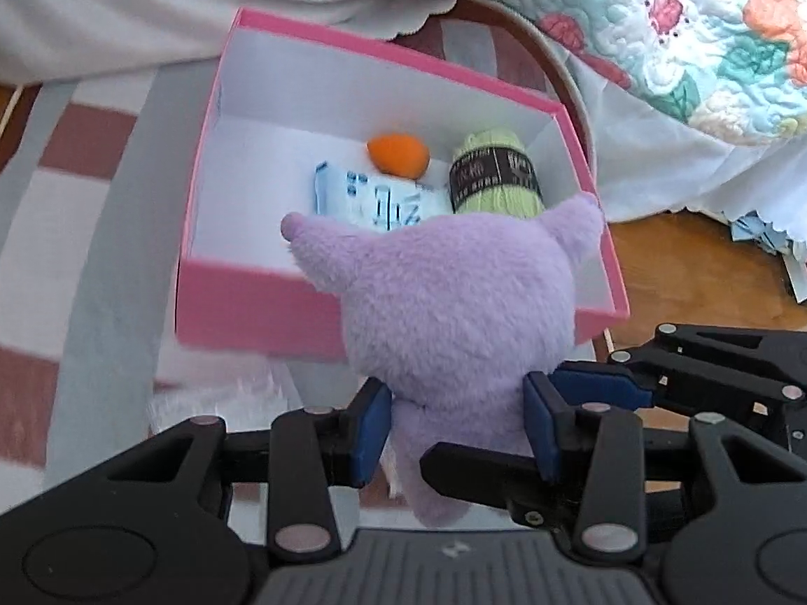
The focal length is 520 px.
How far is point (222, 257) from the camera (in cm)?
33.2
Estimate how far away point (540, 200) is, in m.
0.417
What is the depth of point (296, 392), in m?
0.319
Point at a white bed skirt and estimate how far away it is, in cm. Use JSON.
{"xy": [37, 5], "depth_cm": 25.6}
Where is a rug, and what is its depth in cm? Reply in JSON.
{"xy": [45, 346], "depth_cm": 24.4}
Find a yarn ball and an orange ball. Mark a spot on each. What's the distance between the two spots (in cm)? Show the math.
Yarn ball: pixel (516, 201), depth ≈ 39.7 cm
Orange ball: pixel (399, 154), depth ≈ 42.0 cm
Gap in the image plane ≈ 10.1 cm
Depth gap = 42.0 - 39.7 = 2.3 cm
Total distance = √(gap in the image plane² + depth gap²) = √(10.1² + 2.3²) = 10.4 cm
